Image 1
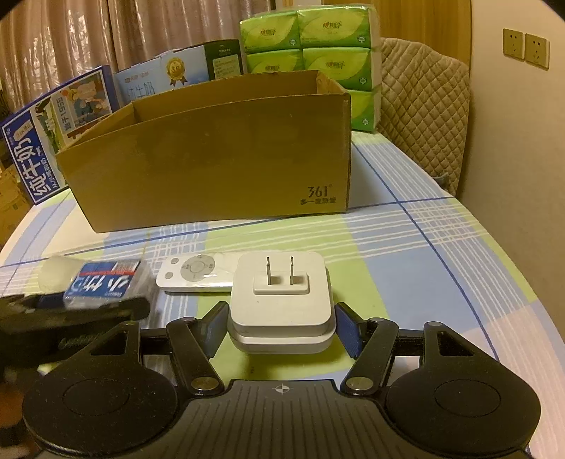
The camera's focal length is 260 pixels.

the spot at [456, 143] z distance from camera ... 62 centimeters
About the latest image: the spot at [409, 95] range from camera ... 55 centimeters
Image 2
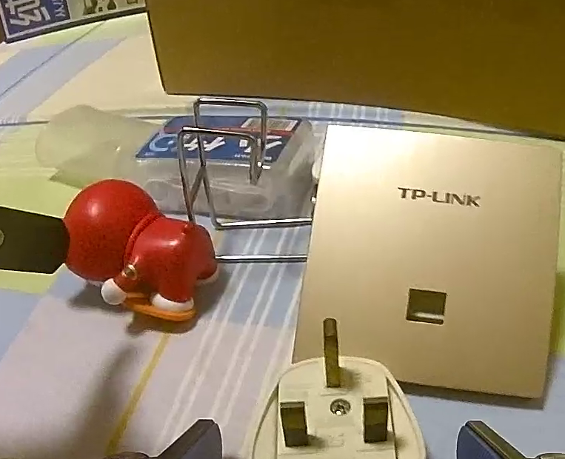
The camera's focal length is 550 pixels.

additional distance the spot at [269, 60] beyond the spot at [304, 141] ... 8 centimeters
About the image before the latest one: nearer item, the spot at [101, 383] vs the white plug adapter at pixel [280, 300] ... the spot at [101, 383]
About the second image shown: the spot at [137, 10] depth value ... 59 centimeters
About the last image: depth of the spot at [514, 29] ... 27 centimeters
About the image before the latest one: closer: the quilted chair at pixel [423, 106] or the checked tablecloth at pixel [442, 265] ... the checked tablecloth
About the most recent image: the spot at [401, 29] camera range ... 30 centimeters
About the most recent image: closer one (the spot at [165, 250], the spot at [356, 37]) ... the spot at [165, 250]
